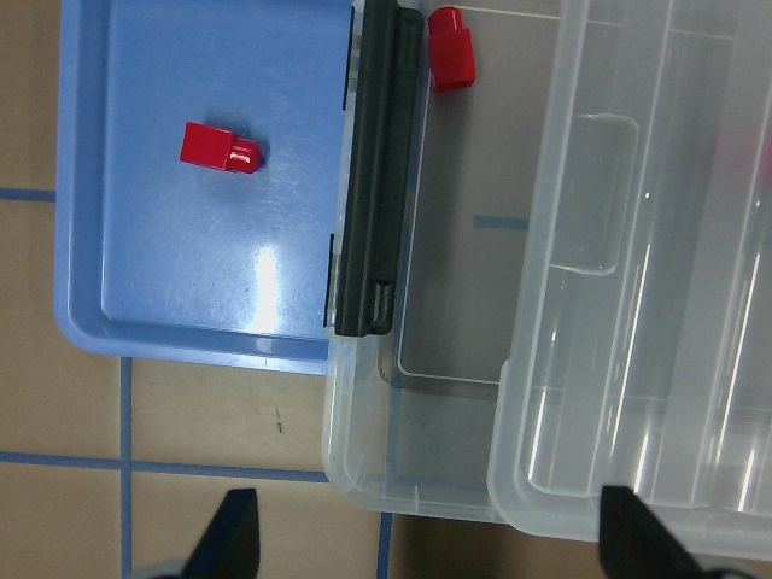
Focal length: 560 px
**Do we move right or left to line up with the blue tray at (188, 262)?**
Left.

**Robot, how far forward along the gripper's pointing direction is the blue tray at (188, 262) from your fingertips, in centimeters? Roughly is fine.**
32 cm.

**Up-down offset from the TCP line to the blue tray at (188, 262), per the wrist camera, in centimeters? Roughly is fine.**
5 cm up.

